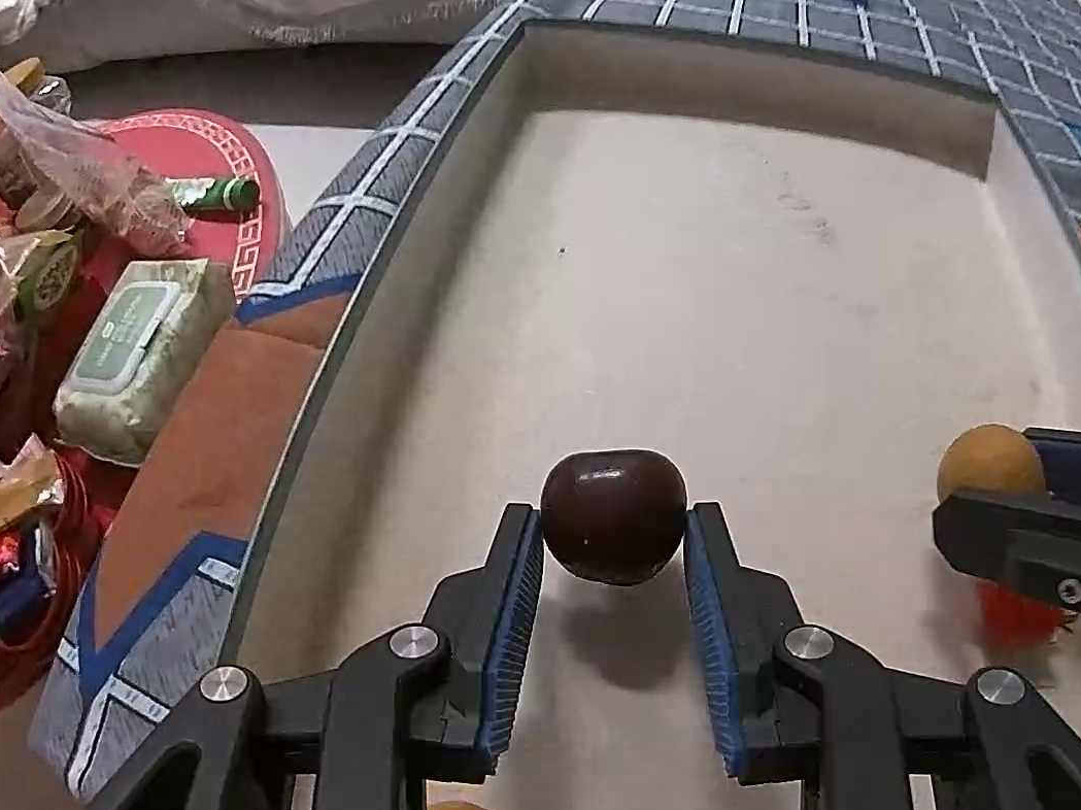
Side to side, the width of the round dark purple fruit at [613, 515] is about 0.028 meters.
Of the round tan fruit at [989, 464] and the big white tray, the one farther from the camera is the big white tray.
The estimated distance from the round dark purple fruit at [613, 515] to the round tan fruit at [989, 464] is 0.080 meters.
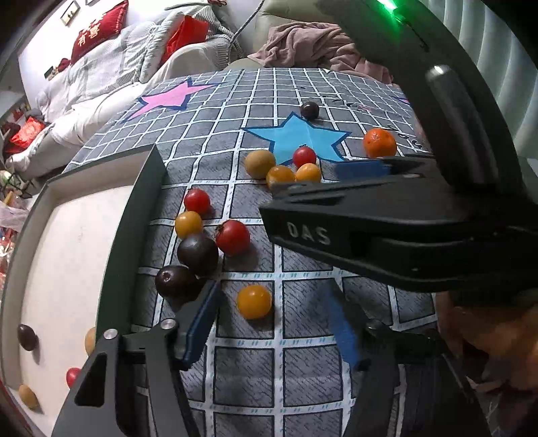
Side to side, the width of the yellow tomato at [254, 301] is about 0.020 meters.
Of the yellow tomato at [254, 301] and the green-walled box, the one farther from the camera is the green-walled box.
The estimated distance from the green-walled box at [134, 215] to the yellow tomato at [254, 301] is 0.108 meters.
